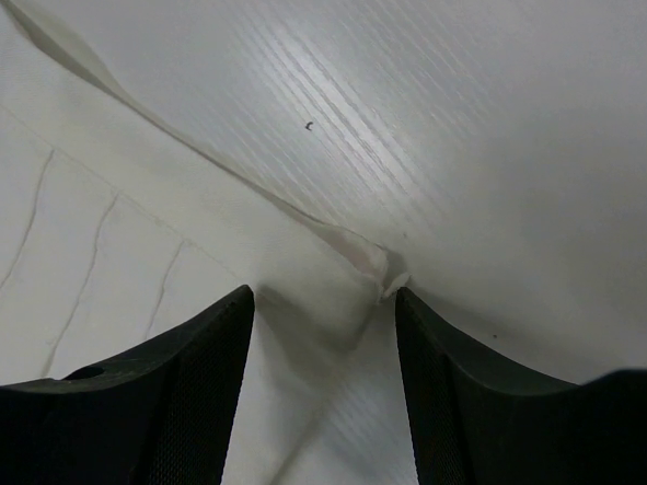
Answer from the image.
Compared to the surface at (131, 360), how much farther from the lens is the surface at (578, 152)? I need it in cm.
Answer:
4.1 centimetres
what depth is the surface at (138, 274) at
I need it in cm.
Answer:
18.5 centimetres
Of the surface at (460, 459) and the surface at (130, 119), which is a longer way from the camera?
Answer:
the surface at (130, 119)
Figure out the depth difference between the surface at (208, 269) and the closer surface at (637, 71)
I need it in cm.
Answer:
5.5 centimetres
